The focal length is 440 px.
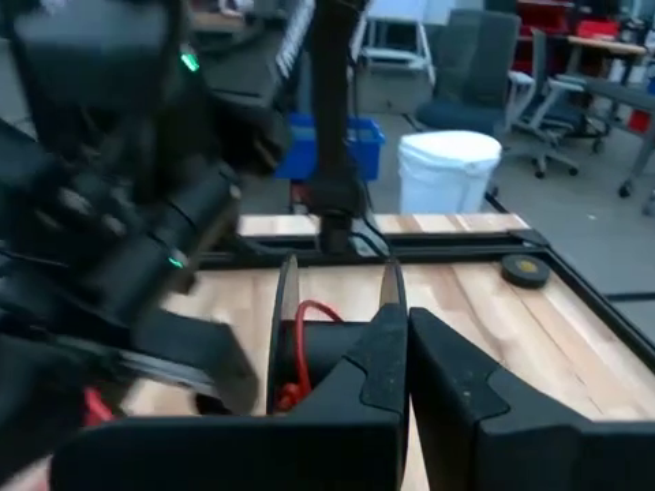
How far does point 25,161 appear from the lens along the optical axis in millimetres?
156

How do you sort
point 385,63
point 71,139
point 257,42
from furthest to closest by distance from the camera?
point 385,63, point 257,42, point 71,139

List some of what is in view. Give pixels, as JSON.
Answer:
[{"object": "reel", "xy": [390, 295]}]

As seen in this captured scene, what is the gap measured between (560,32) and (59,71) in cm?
436.2

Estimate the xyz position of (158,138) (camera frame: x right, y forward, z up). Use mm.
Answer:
(-74, 203, 48)

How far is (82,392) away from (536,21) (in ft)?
14.774

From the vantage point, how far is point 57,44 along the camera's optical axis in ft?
0.582

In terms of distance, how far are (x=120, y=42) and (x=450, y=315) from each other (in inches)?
20.55

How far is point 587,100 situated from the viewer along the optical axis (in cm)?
355.9

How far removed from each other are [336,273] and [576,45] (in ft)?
12.623

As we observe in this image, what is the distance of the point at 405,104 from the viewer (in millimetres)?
4789

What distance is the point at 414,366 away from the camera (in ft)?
0.287

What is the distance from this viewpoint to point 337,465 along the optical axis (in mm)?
36

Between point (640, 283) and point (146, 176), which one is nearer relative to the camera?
point (146, 176)

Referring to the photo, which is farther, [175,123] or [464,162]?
[464,162]

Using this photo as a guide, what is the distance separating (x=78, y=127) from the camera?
7.67 inches

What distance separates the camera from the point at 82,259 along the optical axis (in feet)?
0.581

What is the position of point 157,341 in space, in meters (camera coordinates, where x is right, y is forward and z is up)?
(-0.060, 0.163, -0.035)
